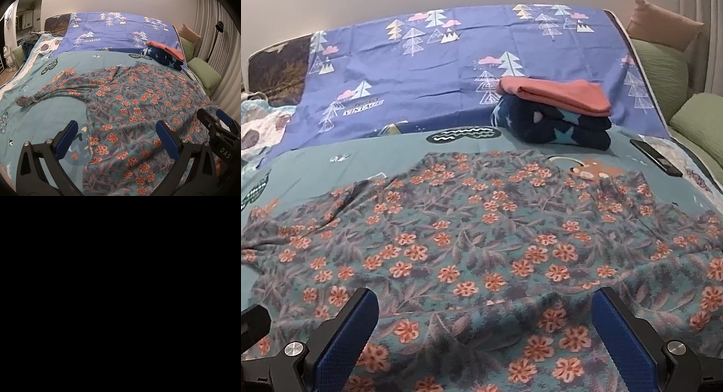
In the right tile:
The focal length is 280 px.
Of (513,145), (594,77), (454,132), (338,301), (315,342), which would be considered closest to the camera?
(315,342)

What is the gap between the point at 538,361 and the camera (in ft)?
0.517

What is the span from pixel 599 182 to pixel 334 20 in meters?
1.466

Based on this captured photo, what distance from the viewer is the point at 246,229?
0.274 m

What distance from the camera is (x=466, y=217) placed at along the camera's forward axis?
0.972ft

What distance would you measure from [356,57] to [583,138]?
3.515 feet

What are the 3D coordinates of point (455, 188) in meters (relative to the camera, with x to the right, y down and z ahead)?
(-0.033, -0.009, 0.351)

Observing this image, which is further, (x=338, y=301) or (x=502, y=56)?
(x=502, y=56)

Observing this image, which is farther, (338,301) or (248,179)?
(248,179)

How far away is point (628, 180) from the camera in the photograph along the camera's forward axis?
316mm

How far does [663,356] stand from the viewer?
0.059 metres

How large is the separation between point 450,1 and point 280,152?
0.990m

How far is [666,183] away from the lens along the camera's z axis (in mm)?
436

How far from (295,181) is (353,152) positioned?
0.128 meters

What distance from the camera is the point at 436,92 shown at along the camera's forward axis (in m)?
0.865

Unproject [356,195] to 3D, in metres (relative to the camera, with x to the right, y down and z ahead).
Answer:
(-0.169, -0.003, 0.348)

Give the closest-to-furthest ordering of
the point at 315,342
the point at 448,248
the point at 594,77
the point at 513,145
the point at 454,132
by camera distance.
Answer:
the point at 315,342, the point at 448,248, the point at 513,145, the point at 454,132, the point at 594,77

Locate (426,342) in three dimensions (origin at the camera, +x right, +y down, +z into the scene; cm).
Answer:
(-3.4, 8.7, 15.0)

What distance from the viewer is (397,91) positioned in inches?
35.76

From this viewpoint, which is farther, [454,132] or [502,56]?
[502,56]

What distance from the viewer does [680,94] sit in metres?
1.026

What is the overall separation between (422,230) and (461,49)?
3.106ft

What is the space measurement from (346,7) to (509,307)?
1.530m
